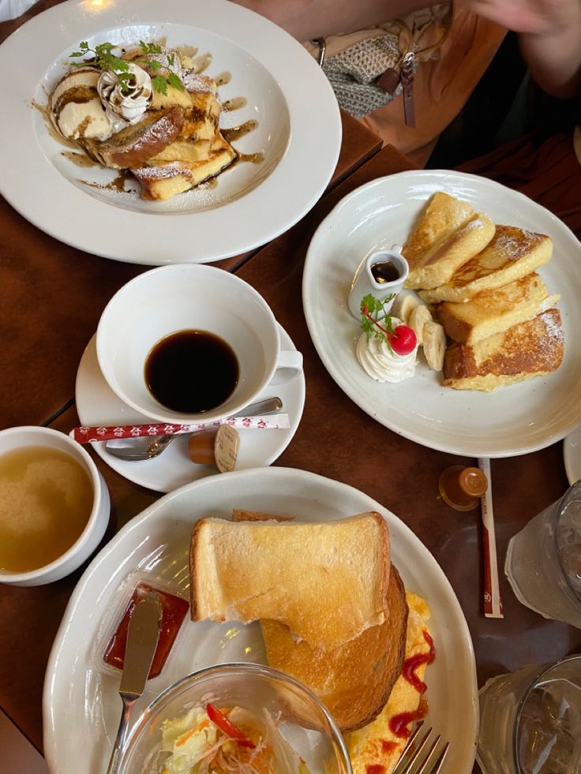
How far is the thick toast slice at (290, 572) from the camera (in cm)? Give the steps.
Opposite edges: (190, 581), (389, 581)
Actual size ≈ 11.7 cm
Size in the image = 389 − 190 = 199 px
Focal length ≈ 710 px
Depth = focal length × actual size / size in the image = 710 × 11.7 / 199 = 41.7 cm
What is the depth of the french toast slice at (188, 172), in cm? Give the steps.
Opposite edges: (141, 191), (235, 151)
Actual size ≈ 8.0 cm
Size in the image = √((235 − 141)² + (191 − 151)²) = 102 px
Depth = focal length × actual size / size in the image = 710 × 8.0 / 102 = 55.7 cm
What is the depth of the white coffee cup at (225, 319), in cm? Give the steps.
Opposite edges: (96, 354), (302, 355)
Actual size ≈ 13.4 cm
Size in the image = √((302 − 96)² + (355 − 354)²) = 206 px
Depth = focal length × actual size / size in the image = 710 × 13.4 / 206 = 46.2 cm
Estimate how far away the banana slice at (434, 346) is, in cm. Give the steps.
Opposite edges: (435, 322), (431, 369)
Actual size ≈ 3.6 cm
Size in the image = √((435 − 431)² + (369 − 322)²) = 47 px
Depth = focal length × actual size / size in the image = 710 × 3.6 / 47 = 54.4 cm
